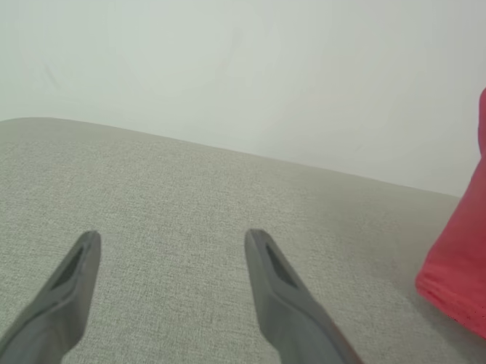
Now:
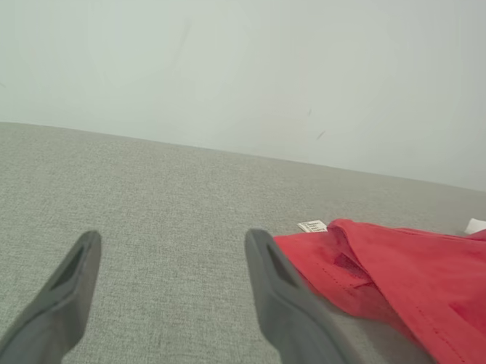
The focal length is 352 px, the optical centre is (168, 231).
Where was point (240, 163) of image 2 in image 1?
[282, 168]
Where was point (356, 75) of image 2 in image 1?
[399, 90]
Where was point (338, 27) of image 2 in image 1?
[384, 43]
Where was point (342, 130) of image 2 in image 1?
[382, 144]
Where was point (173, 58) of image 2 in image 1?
[220, 66]
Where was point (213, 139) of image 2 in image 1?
[253, 145]
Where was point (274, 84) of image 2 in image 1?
[317, 95]
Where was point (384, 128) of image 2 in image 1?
[425, 144]
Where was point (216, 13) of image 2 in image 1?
[265, 25]
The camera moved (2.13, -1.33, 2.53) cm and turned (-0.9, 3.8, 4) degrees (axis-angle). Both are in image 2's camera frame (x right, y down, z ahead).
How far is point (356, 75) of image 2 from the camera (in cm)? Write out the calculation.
Same point in image 1: (399, 90)
Lens distortion: too large to triangulate
Estimated depth ≈ 57.3 cm
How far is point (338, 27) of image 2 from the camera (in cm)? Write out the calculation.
Same point in image 1: (384, 43)
Lens distortion: too large to triangulate
Estimated depth ≈ 53.9 cm
